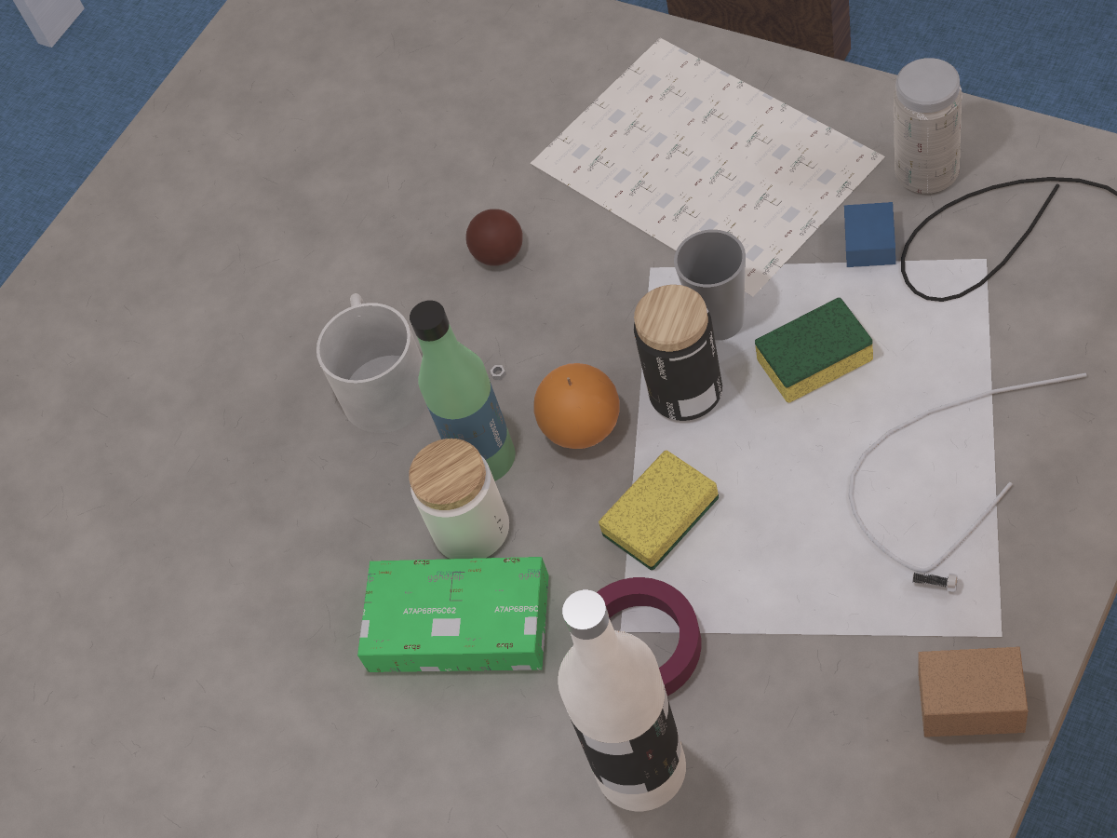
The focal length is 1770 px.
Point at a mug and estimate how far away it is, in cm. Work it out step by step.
Location: (370, 354)
Edges: (346, 309), (404, 425)
Span in the image = sqrt((404 - 346)**2 + (425 - 309)**2) = 130 px
Real span ~ 12.3 cm
Distance from the camera = focal length * real span / span in the image = 1770 * 12.3 / 130 = 167.5 cm
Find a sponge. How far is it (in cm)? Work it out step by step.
Location: (814, 349)
Edges: (767, 373), (861, 325)
Span in the image = sqrt((861 - 767)**2 + (373 - 325)**2) = 106 px
Real span ~ 9.8 cm
Distance from the camera = focal length * real span / span in the image = 1770 * 9.8 / 106 = 163.6 cm
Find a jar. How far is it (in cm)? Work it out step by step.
Location: (678, 352)
Edges: (641, 358), (715, 346)
Span in the image = sqrt((715 - 641)**2 + (358 - 346)**2) = 75 px
Real span ~ 6.7 cm
Distance from the camera = focal length * real span / span in the image = 1770 * 6.7 / 75 = 158.1 cm
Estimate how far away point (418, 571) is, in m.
1.56
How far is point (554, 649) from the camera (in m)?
1.54
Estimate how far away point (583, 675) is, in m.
1.27
